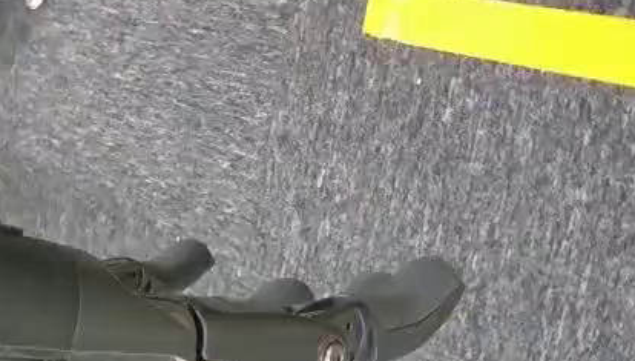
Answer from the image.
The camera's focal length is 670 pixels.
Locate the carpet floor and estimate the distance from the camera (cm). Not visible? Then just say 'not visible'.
x=629, y=237, 60 centimetres

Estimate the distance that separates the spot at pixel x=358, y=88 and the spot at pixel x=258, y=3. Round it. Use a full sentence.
The vector from the spot at pixel x=358, y=88 to the spot at pixel x=258, y=3 has a length of 16 centimetres.

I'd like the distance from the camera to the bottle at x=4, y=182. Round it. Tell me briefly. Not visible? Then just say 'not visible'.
not visible

